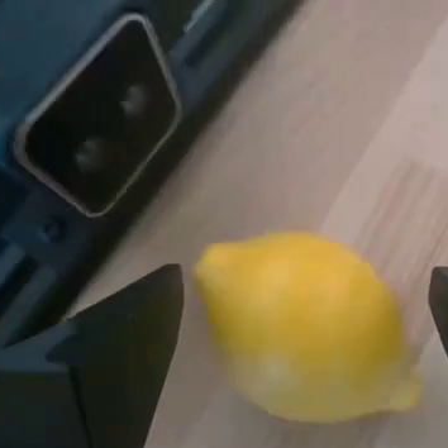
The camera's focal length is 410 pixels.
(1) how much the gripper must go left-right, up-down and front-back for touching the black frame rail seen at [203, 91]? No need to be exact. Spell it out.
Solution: Three centimetres left; five centimetres up; five centimetres forward.
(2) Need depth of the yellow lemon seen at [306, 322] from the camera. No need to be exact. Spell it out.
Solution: Nine centimetres.
